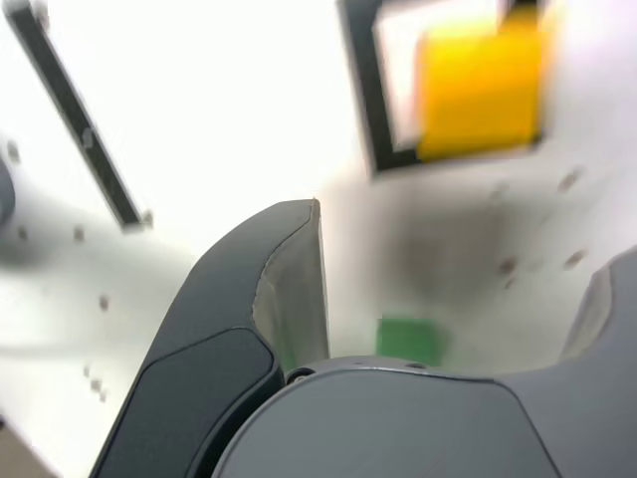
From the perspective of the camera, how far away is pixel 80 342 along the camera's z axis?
36.2 centimetres

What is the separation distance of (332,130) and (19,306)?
33.0 cm

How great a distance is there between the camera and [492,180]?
9.01 inches

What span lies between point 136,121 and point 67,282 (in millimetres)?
167

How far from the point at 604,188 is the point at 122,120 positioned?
294 millimetres

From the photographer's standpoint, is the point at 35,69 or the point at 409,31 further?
the point at 35,69

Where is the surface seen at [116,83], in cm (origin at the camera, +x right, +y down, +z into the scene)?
(-12.1, -9.6, 23.5)

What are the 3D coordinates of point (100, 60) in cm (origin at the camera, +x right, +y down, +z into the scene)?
(-12.9, -10.7, 23.0)

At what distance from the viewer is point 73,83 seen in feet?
0.787

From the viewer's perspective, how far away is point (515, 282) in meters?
0.259

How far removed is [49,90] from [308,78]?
0.167 metres

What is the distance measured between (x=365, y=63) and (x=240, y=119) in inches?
3.15

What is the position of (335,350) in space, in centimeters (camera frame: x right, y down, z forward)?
(1.7, 8.9, 31.5)

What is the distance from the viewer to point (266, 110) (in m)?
0.230

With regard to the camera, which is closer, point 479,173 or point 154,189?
point 479,173

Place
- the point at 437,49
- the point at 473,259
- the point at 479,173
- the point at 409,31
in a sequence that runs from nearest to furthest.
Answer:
the point at 437,49 → the point at 409,31 → the point at 479,173 → the point at 473,259

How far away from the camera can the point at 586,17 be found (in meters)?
0.184

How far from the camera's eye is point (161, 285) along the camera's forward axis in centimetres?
31.0

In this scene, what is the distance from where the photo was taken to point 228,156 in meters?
0.248

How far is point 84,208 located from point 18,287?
12.3 centimetres

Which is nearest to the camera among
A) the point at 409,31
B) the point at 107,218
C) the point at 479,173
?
the point at 409,31

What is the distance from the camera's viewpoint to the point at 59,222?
0.296 metres

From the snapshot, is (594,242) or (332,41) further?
(594,242)
